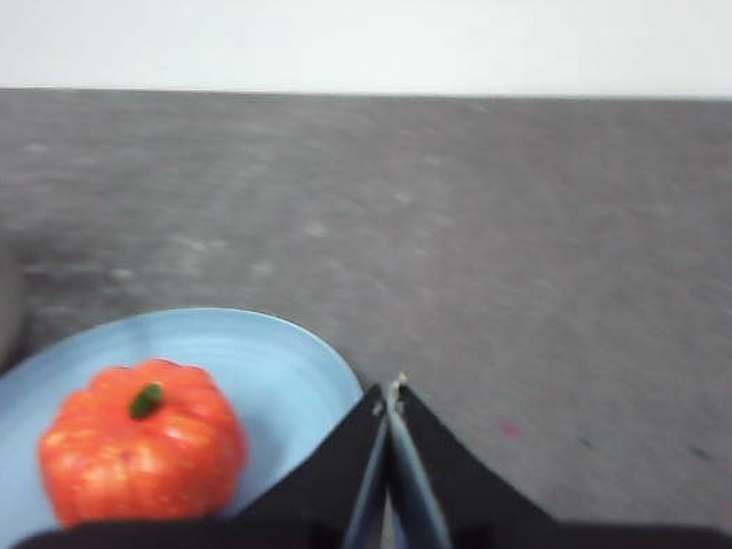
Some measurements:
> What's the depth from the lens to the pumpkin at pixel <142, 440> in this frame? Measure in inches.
9.8 inches.
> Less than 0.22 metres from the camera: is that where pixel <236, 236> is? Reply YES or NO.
NO.
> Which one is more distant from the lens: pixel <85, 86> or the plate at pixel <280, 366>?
Pixel <85, 86>.
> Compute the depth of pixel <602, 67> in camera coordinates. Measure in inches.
27.9 inches.
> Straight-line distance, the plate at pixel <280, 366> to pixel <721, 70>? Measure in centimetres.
61.7 centimetres.
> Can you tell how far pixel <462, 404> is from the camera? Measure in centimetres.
33.1 centimetres.
